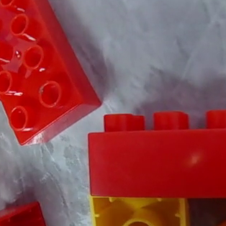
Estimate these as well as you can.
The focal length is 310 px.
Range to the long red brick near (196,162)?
8.0 cm
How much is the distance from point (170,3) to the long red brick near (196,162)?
6.8 cm
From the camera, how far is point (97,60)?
12.5 cm
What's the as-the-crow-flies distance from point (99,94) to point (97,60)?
1.4 cm
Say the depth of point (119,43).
12.2 cm
